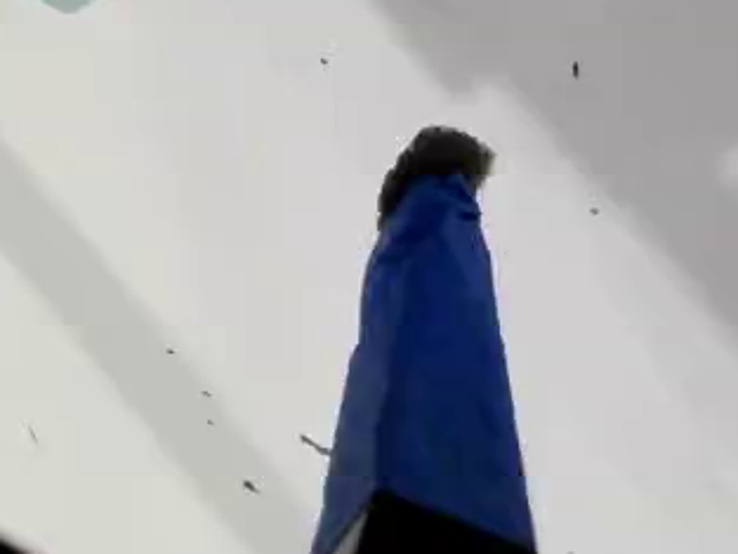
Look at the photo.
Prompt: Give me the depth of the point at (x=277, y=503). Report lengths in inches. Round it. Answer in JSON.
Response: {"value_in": 11}

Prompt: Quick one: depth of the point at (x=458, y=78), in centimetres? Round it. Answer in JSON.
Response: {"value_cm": 20}

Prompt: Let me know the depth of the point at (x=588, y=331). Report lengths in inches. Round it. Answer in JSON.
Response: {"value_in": 8}

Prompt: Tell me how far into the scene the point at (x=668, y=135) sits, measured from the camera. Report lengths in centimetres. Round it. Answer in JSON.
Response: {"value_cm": 18}

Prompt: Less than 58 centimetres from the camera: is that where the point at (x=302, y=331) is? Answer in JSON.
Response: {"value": true}

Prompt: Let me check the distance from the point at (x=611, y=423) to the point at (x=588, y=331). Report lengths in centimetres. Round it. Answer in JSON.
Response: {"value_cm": 2}

